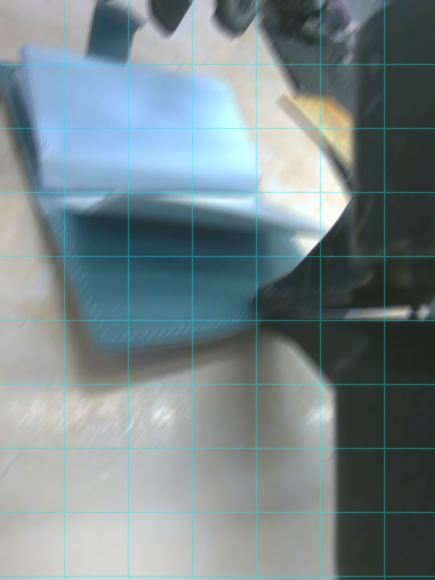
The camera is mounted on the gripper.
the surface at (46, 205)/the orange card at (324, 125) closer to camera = surface at (46, 205)
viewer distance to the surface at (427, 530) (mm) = 29
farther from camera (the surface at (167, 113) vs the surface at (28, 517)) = surface at (167, 113)
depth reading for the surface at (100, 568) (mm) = 87
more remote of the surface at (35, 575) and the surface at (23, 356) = surface at (23, 356)
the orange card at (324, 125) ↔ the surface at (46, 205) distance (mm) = 216
